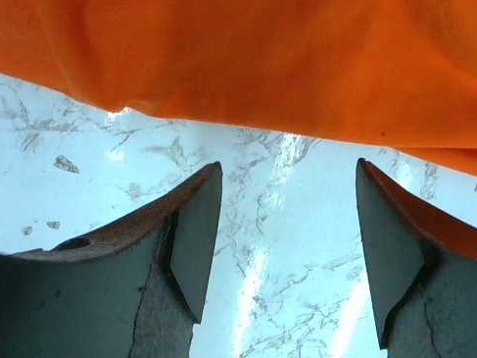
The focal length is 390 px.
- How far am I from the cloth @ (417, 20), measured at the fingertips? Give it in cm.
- Around 8.0 cm.
